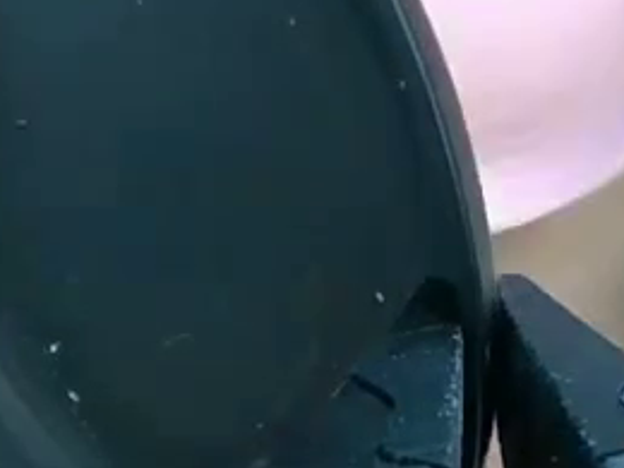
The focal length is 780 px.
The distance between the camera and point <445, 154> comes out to 9.5 cm.
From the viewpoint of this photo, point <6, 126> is 15.9 cm away.
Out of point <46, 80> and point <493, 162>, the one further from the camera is point <493, 162>.
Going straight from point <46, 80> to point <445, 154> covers 8.7 cm.
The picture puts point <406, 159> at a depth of 10.6 cm.
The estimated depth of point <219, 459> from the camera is 14.4 cm.
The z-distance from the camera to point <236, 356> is 13.6 cm.
